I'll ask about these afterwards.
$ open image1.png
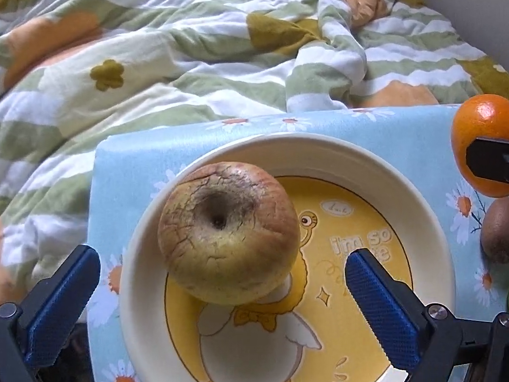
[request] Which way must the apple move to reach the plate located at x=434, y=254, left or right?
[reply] Right.
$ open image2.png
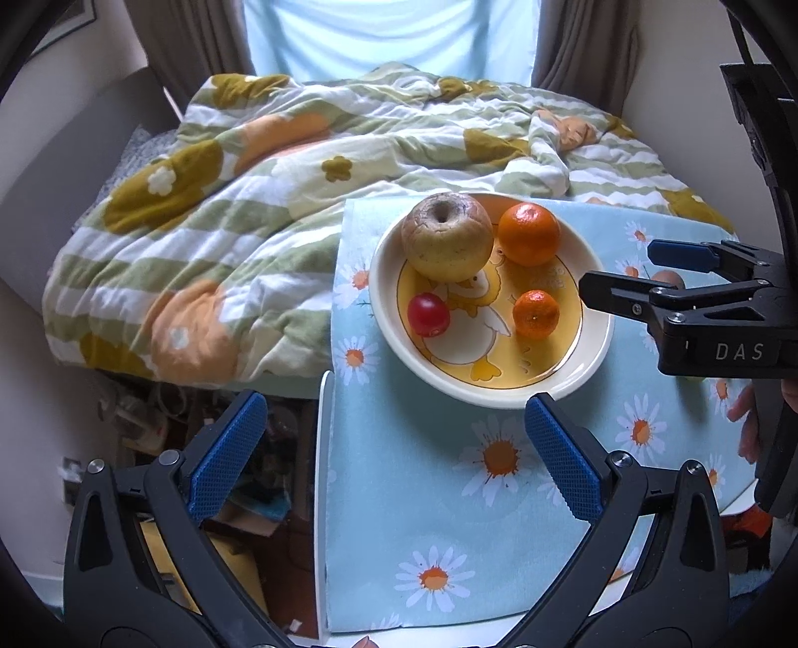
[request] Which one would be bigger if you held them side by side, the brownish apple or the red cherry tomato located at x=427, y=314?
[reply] The brownish apple.
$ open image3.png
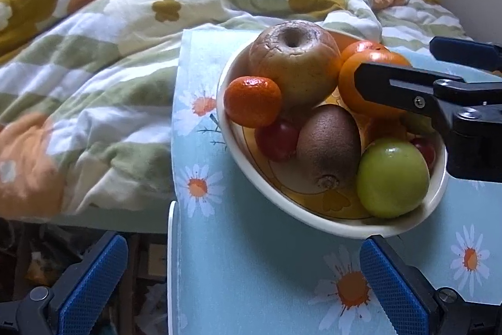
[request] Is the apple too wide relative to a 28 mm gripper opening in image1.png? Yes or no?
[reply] Yes.
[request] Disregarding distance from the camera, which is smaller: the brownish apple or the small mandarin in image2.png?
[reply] The small mandarin.
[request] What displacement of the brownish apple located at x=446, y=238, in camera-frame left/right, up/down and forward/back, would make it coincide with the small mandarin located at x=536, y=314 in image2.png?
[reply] Right 67 mm / down 52 mm / forward 2 mm.
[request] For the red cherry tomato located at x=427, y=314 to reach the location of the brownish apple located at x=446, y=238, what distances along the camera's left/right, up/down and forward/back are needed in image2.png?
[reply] Right 12 mm / up 52 mm / back 10 mm.
